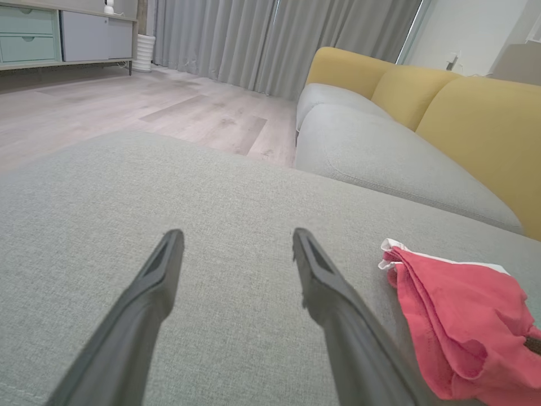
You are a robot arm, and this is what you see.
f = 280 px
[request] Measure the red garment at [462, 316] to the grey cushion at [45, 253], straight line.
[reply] 0.35 meters
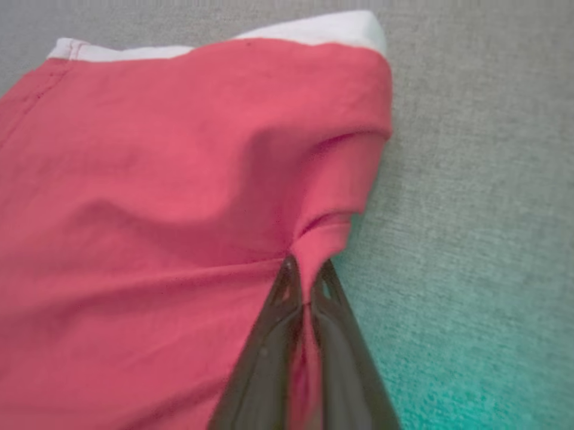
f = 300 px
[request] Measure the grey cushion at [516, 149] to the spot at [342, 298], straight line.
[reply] 0.08 meters
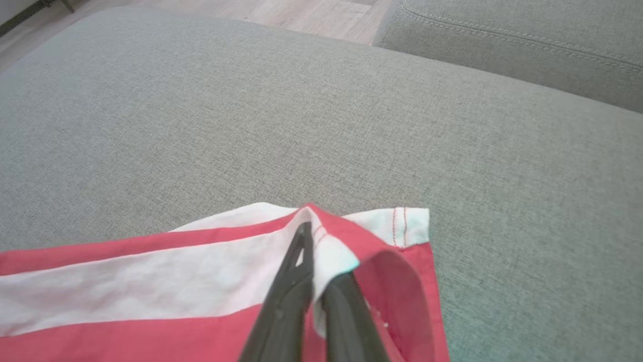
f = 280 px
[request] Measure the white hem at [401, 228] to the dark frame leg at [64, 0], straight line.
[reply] 2.08 meters
